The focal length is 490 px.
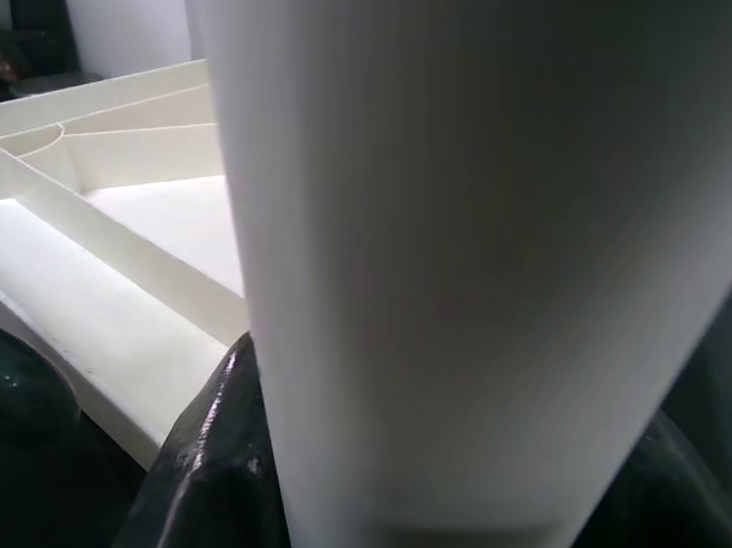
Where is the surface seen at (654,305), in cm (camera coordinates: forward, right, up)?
(5.4, 3.2, -0.4)

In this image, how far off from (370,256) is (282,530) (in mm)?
37

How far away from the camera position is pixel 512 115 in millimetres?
41

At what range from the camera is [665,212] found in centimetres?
4.7

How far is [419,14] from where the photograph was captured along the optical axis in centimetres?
3.8

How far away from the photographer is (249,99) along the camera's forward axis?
0.049m

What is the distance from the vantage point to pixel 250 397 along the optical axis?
64mm

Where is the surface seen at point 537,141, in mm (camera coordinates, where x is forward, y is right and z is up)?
(42, 15, 12)

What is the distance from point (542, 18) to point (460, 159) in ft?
0.040

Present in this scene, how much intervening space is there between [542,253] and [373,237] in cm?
1.7

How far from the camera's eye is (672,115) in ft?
0.138

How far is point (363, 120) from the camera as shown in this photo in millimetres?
44

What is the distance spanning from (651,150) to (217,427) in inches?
2.22

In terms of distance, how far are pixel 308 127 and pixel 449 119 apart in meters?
0.014

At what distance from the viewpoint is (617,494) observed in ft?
0.197

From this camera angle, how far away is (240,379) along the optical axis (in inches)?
2.60

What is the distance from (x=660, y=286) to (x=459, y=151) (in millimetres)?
29

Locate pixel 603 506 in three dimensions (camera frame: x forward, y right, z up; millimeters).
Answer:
(61, 30, -29)
